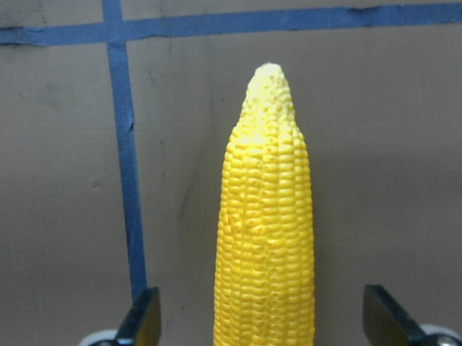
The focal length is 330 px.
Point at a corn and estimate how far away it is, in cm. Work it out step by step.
Location: (263, 288)
Opposite edges: (220, 204), (311, 204)
Size in pixels = 311 - 220 = 91 px
True size ~ 4.3 cm
Depth = focal length * true size / size in pixels = 330 * 4.3 / 91 = 15.6 cm
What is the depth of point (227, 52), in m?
0.175
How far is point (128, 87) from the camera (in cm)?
18.2
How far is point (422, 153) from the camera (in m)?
0.177
